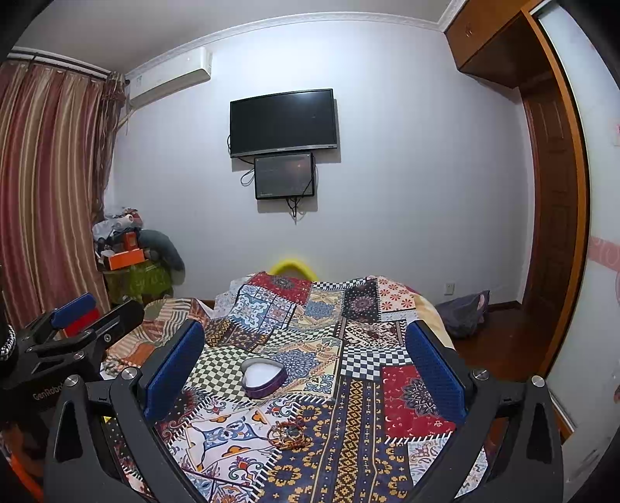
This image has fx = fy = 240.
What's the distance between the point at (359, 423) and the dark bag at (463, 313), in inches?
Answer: About 56.8 in.
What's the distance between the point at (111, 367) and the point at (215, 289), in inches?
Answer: About 48.5 in.
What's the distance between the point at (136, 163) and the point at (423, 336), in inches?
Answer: About 93.4 in.
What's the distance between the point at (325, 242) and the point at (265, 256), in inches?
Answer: About 17.4 in.
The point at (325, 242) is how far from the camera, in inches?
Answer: Around 64.6 in.
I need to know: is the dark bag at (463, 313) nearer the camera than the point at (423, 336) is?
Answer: no
